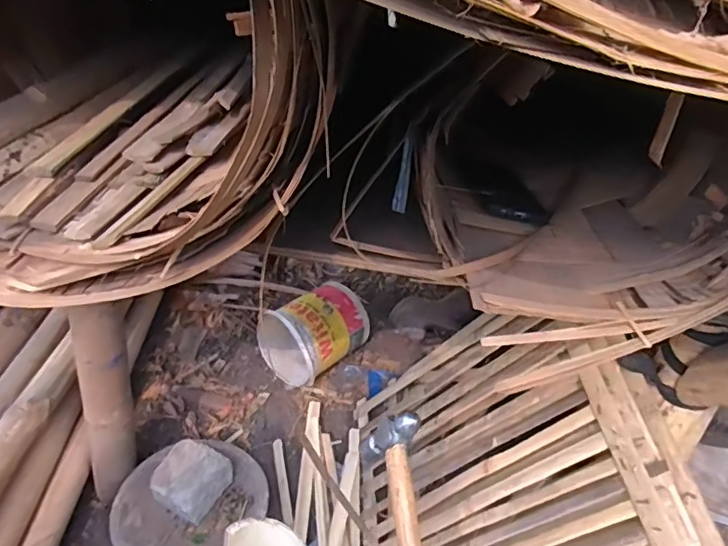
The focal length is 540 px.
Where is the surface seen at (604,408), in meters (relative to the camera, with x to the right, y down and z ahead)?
(0.317, 0.179, 0.715)

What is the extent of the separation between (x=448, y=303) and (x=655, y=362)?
0.589m

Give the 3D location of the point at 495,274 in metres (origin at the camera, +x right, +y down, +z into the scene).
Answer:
(0.127, 0.002, 0.526)

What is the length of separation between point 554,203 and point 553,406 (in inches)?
12.22

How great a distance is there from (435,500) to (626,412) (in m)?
0.338

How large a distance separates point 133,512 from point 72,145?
63.4 centimetres

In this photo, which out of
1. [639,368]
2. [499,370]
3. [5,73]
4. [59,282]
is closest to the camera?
[59,282]

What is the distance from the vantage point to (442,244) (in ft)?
1.670

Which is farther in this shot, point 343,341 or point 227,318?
point 227,318

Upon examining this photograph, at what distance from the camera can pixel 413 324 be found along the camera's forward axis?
1.306 m

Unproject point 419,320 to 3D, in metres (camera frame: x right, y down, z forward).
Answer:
(0.133, 0.113, 1.305)

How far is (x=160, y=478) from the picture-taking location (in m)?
0.888

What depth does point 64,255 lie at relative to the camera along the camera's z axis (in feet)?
1.459

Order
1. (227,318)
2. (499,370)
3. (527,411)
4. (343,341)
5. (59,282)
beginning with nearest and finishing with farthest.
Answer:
(59,282), (527,411), (499,370), (343,341), (227,318)

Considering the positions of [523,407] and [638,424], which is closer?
[638,424]

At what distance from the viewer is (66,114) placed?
0.674 meters

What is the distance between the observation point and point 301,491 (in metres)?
0.999

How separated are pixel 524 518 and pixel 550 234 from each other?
400mm

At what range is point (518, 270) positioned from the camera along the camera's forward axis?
0.542 meters

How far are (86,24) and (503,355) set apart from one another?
79.9cm

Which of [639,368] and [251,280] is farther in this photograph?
[251,280]

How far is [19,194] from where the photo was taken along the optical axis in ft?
1.620

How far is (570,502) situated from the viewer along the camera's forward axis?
0.702m
